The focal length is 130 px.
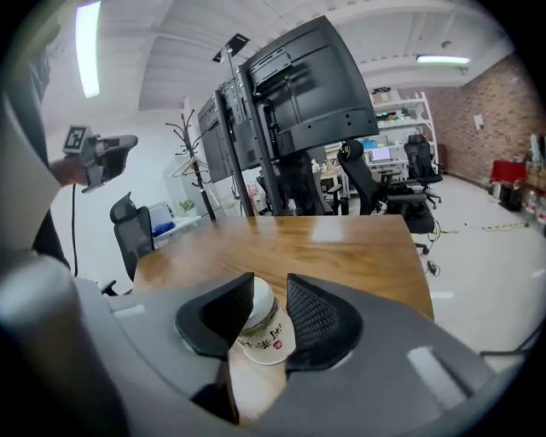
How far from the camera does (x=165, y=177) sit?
1.60m

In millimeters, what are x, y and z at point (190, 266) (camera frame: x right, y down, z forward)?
(-248, 158, 337)

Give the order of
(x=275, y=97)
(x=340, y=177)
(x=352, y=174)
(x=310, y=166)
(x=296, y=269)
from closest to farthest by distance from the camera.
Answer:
(x=296, y=269) < (x=275, y=97) < (x=352, y=174) < (x=310, y=166) < (x=340, y=177)

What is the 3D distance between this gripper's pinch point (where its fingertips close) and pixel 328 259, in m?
0.17

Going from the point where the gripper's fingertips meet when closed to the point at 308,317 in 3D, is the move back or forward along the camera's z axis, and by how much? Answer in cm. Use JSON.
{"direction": "back", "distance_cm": 3.7}

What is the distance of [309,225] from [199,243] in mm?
454

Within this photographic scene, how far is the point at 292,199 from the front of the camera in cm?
109.2

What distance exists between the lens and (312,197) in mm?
1008

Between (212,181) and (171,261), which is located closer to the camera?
(171,261)

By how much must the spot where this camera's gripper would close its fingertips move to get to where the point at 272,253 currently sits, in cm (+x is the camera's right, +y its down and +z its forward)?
(0.7, 4.2, 19.8)

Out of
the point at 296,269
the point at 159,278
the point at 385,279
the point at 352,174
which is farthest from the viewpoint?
the point at 352,174

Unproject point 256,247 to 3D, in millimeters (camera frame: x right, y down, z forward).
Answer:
(-45, 93, 352)

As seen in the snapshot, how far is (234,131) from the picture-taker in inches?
25.87

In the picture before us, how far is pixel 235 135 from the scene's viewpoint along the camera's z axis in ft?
2.17

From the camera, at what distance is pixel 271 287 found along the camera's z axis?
208mm

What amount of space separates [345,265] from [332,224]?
0.17 metres

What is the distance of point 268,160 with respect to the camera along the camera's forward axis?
506 mm

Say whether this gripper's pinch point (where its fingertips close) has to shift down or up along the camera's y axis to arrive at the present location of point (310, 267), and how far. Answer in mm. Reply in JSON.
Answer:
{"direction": "down", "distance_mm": 46}

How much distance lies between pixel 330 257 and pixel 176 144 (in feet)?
8.41

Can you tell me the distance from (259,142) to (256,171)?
85.40 inches

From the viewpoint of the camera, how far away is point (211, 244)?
46.3cm

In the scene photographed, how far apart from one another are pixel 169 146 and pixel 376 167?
3.54 m

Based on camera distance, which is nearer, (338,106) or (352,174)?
(338,106)

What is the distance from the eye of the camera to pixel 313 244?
0.29 m

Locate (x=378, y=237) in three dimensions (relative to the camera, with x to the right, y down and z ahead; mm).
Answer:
(230, 50, 231)

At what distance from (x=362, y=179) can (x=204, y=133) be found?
1.29 meters

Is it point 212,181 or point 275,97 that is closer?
point 275,97
